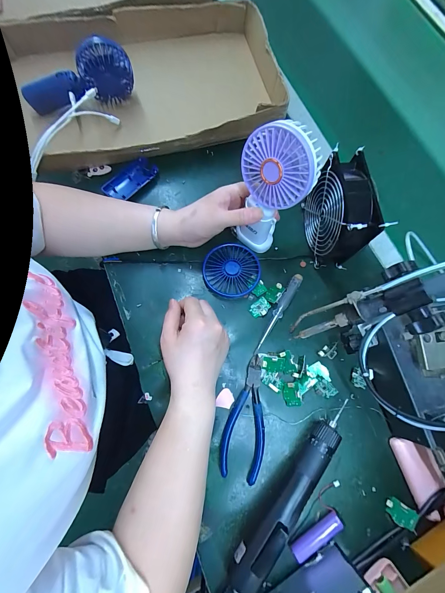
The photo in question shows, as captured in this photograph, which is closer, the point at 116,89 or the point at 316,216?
the point at 316,216

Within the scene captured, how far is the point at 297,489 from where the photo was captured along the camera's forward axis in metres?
0.314

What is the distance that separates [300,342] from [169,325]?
0.191 meters

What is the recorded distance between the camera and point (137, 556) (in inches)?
10.76

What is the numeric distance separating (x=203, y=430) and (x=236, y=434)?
77 mm

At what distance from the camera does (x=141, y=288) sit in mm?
407

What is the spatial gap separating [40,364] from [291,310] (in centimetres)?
32.0

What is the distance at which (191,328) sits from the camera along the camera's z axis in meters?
0.319

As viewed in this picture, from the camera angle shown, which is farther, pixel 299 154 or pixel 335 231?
pixel 335 231

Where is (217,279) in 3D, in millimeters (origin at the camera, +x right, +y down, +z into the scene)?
(-7, -26, 412)

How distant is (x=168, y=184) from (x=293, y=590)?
565mm

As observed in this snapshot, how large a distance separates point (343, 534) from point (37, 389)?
15.28 inches

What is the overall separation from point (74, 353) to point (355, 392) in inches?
14.38

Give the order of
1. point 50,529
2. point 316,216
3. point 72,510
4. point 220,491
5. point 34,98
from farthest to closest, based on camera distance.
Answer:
point 34,98
point 316,216
point 220,491
point 72,510
point 50,529

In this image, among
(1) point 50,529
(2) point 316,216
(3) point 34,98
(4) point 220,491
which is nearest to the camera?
(1) point 50,529

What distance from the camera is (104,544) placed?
0.265 meters

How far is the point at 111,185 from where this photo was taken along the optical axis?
44.1 centimetres

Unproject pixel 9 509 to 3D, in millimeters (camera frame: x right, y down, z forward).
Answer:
(-148, 148, 186)

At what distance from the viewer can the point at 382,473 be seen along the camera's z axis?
0.348 metres

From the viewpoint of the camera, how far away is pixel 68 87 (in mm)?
441

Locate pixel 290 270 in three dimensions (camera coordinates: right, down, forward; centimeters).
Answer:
(10.9, -4.2, 42.8)

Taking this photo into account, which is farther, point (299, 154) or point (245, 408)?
point (245, 408)

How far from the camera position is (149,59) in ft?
1.764
